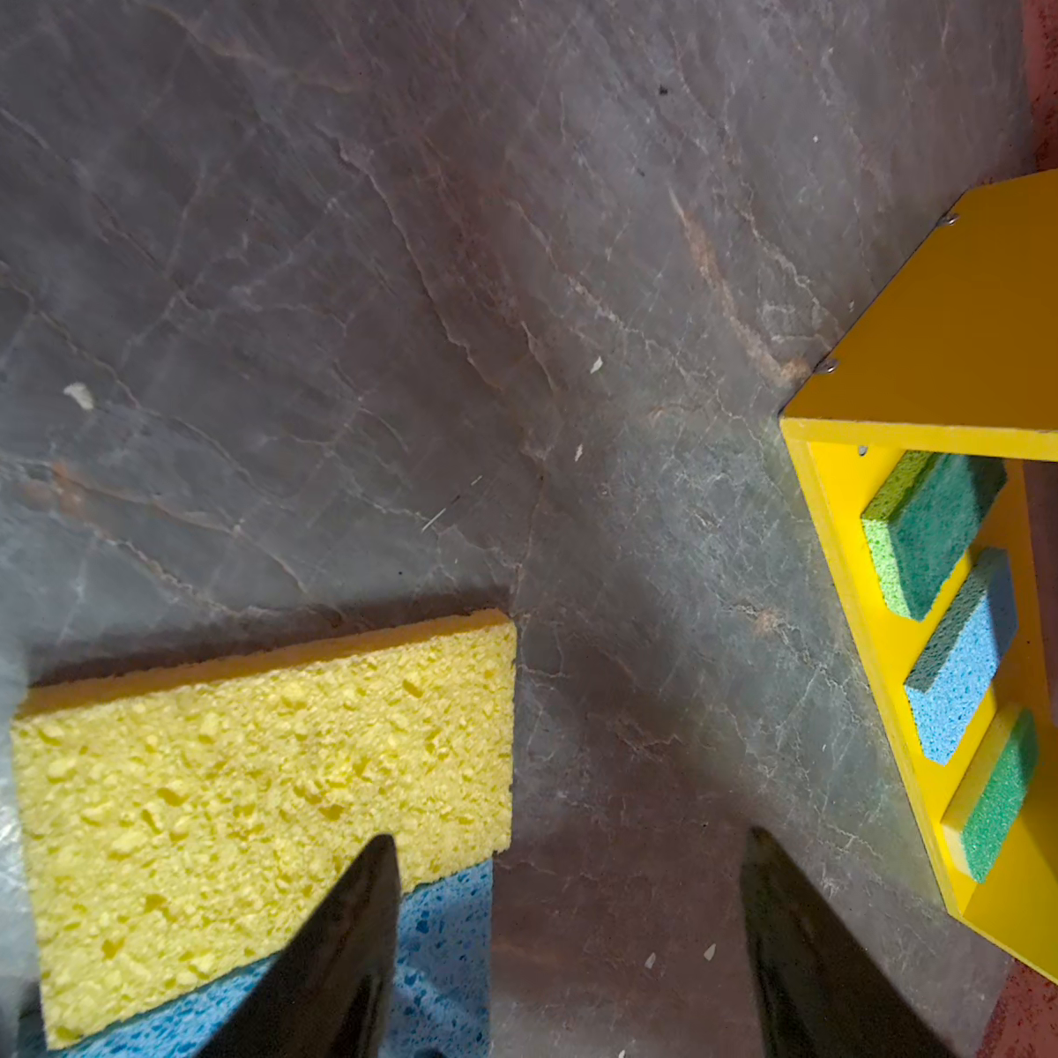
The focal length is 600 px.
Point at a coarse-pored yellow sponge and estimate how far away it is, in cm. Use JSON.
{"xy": [209, 784], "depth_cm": 14.5}
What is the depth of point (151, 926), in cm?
14.2
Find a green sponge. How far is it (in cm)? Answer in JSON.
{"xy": [985, 806], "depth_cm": 44.0}
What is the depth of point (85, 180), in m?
0.125
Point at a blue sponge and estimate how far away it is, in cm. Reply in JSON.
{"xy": [956, 666], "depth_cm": 37.9}
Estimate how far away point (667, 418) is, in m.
0.234
